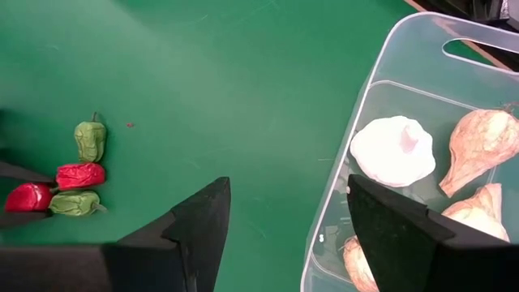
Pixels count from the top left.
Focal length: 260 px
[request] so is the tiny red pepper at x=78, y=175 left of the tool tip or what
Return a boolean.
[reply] True
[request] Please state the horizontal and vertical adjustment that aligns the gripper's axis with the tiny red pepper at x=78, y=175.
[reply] Left: 16.6 centimeters, then down: 4.8 centimeters
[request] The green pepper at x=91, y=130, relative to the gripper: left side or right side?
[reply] Left
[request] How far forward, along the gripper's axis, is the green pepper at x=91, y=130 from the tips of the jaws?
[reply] 12.7 centimeters
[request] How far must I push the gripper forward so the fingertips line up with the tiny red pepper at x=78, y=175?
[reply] 10.5 centimeters
